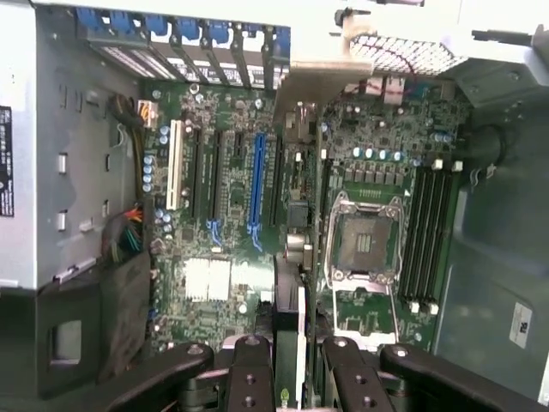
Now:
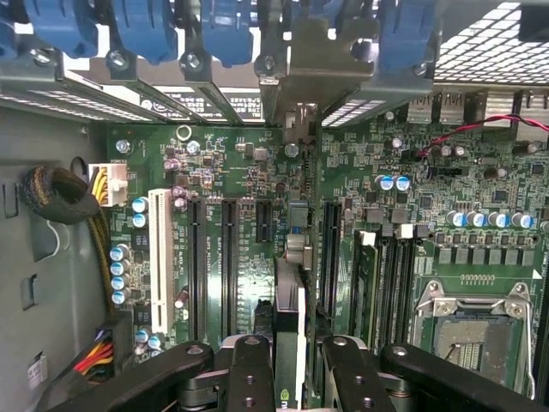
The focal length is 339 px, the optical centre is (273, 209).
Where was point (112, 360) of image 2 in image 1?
[142, 221]
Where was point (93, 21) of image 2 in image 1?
[166, 21]
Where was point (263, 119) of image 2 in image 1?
[242, 84]
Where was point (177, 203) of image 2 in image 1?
[187, 130]
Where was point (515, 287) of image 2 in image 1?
[393, 199]
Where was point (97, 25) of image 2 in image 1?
[167, 23]
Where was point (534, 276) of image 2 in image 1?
[406, 194]
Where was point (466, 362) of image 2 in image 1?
[361, 246]
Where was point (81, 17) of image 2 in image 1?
[164, 20]
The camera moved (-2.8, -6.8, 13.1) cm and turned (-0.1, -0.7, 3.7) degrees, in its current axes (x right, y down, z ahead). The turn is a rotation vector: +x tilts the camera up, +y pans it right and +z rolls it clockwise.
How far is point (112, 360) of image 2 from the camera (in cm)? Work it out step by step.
Match in image 1: (142, 221)
Lens distortion: small
Corrected for the turn = (142, 221) rotated by (0.1, 0.7, -3.7) degrees = (148, 229)
Disparity in y = 229 - 360 = -131 px
Pixels from centre = 229 - 209 = 20 px
Depth = (focal length * move down - pixels from centre * move ahead) / disparity = (339 * (-6.8) - 20 * 13.1) / (-131) = (-2305.2 - 262) / (-131) = -2567.2 / (-131) = 19.6 cm
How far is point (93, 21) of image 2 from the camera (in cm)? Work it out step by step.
Match in image 1: (166, 21)
Lens distortion: small
Corrected for the turn = (166, 21) rotated by (0.1, 0.7, -3.7) degrees = (159, 28)
Disparity in x = 159 - 93 = 66 px
Pixels from centre = 159 - 273 = -114 px
Depth = (focal length * move right - pixels from centre * move ahead) / disparity = (339 * (-2.8) - (-114) * 13.1) / 66 = (-949.2 - (-1493.4)) / 66 = 544.2 / 66 = 8.2 cm
